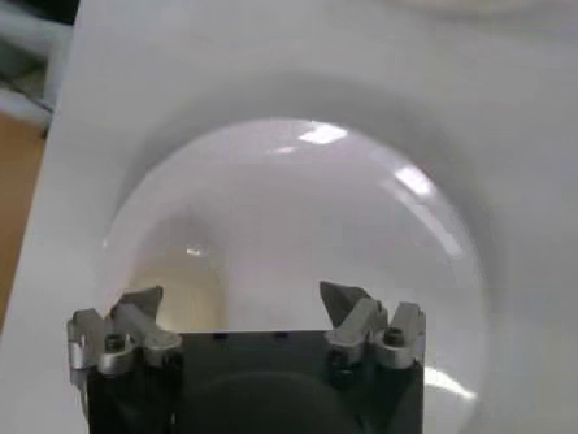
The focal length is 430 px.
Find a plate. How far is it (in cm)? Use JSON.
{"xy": [333, 216], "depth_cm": 36.1}
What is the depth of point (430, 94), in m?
0.36
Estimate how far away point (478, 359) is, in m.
0.34
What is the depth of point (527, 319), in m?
0.35
